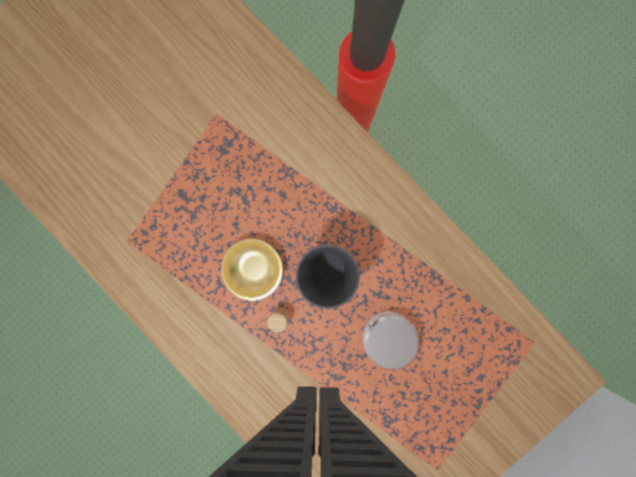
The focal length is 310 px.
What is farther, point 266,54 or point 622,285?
point 622,285

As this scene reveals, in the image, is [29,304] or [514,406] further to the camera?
[29,304]

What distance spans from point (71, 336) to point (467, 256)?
1462mm

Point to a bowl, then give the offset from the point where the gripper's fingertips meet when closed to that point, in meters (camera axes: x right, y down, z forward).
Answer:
[251,268], offset (-0.111, -0.021, 0.369)

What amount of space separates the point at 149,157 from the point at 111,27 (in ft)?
0.748

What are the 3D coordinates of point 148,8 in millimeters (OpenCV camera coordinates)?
(-285, -388, 514)

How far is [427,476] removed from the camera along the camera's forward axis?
0.506 m

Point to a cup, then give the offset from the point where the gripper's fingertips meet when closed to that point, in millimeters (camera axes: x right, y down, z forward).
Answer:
(327, 276), offset (15, -9, 364)

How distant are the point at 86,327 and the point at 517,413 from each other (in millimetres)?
1435

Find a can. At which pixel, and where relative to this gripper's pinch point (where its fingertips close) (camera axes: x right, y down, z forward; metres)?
[390, 340], offset (0.112, 0.086, 0.331)

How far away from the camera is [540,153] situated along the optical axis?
1.138 metres

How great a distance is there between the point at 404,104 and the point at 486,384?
39.05 inches

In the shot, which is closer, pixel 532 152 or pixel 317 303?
pixel 317 303

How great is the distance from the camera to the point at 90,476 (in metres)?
1.218

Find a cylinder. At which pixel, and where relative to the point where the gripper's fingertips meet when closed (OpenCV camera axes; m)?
(278,319), offset (-0.060, 0.053, 0.329)

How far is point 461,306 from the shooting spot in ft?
1.641

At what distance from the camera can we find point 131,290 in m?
0.521

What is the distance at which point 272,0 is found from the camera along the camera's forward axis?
46.00 inches

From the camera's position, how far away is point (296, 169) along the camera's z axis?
50.8 centimetres

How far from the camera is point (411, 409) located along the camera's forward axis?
0.505m

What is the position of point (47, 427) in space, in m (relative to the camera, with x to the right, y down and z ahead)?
(-1.081, 0.758, 1.222)
